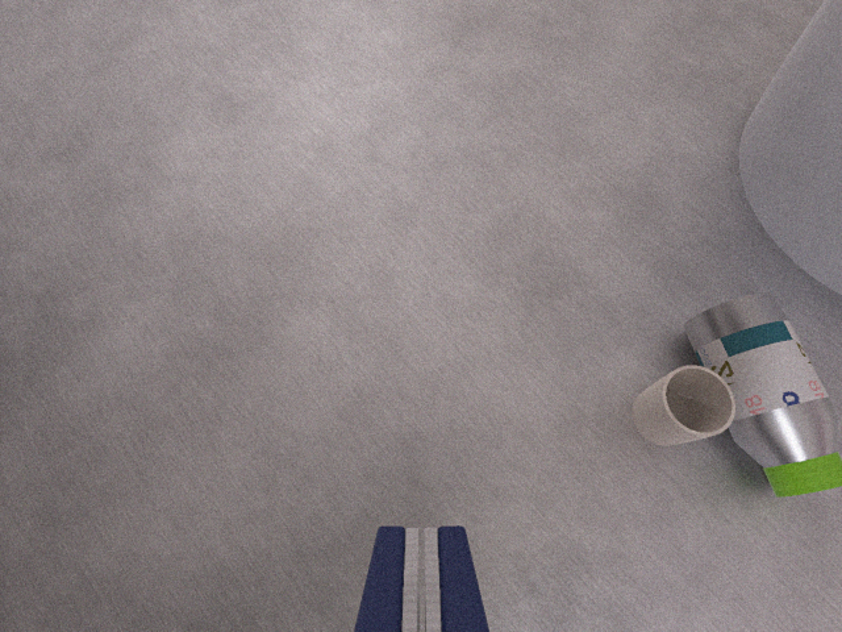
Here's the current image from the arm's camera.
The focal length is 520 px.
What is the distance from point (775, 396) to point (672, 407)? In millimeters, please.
46
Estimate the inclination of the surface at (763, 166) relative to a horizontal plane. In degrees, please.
83
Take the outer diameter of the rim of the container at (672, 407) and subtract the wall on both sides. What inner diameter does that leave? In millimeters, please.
29
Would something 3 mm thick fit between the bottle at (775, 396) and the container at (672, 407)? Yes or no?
yes
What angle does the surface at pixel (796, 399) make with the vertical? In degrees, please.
79
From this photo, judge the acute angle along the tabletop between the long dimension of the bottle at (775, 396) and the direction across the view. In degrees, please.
77
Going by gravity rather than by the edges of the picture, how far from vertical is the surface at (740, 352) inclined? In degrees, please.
47
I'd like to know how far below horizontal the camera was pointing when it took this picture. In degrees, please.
68
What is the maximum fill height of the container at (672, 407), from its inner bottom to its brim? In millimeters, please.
35
